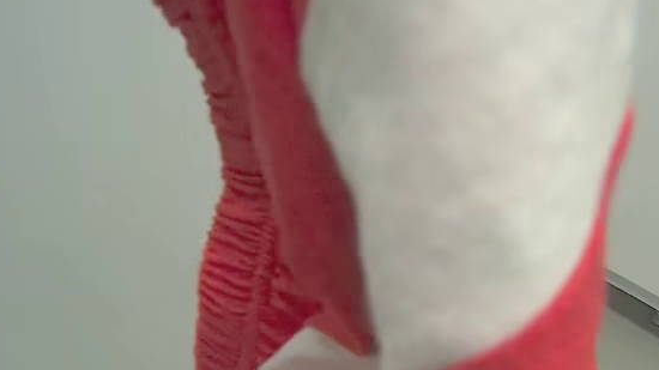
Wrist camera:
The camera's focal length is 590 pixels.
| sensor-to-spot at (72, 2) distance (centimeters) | 46.2 |
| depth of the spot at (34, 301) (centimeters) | 50.1 |
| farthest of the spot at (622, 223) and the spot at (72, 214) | spot at (622, 223) |
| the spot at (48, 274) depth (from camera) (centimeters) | 50.1 |
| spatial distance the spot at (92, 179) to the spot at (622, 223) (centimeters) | 56.3 |
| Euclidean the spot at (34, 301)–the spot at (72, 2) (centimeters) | 22.6 |
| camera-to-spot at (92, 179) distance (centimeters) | 49.8 |
